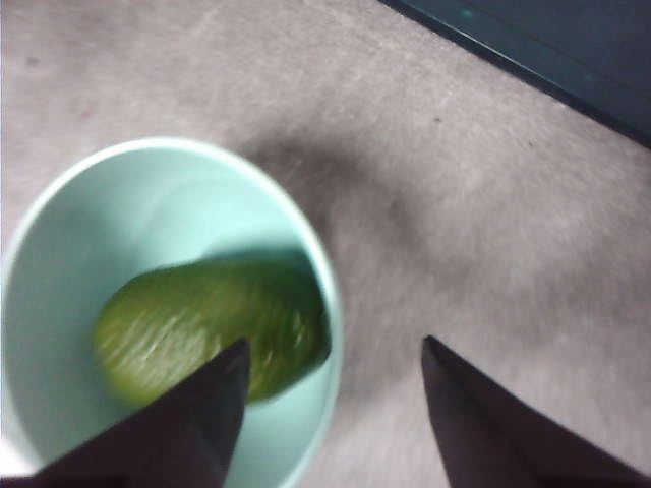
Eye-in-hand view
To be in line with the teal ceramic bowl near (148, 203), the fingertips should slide 0.07 m to the left.
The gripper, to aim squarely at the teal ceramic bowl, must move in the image up.
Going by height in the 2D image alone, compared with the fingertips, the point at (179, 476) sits lower.
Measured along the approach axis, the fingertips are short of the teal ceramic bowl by 0.06 m.
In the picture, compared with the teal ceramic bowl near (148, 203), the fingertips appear lower.
